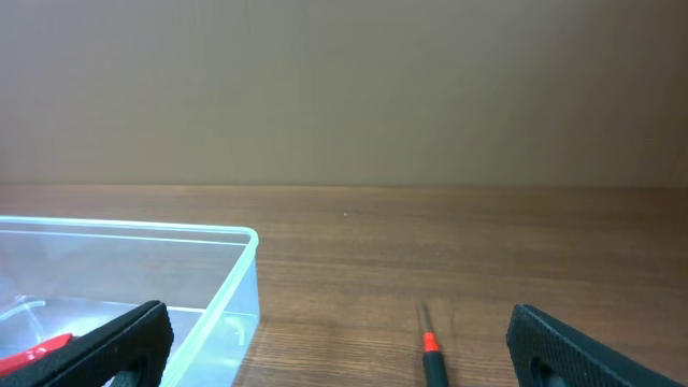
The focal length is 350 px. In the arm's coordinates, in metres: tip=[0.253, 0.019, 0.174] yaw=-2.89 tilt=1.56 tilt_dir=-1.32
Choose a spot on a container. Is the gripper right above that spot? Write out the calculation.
Container: pixel (84, 268)
Spot straight below the gripper: below the picture
Gap right in the picture ~ -0.274 m
Gap up in the picture ~ 0.221 m
Picture right, in the arm's axes = (cos(yaw), sin(yaw)) = (cos(-2.89), sin(-2.89)) = (-0.969, -0.249)
Picture up, in the arm's axes = (-sin(yaw), cos(yaw)) = (0.249, -0.969)
Move = gap right * picture right + gap up * picture up = -0.274 * (-0.969, -0.249) + 0.221 * (0.249, -0.969) = (0.321, -0.146) m
Target = tip + move = (0.253, 0.019) + (0.321, -0.146) = (0.574, -0.127) m
Distance to move = sqrt(0.321**2 + (-0.146)**2) = 0.353 m
Lined up (within 0.02 m)? 0.353 >= 0.02, so no
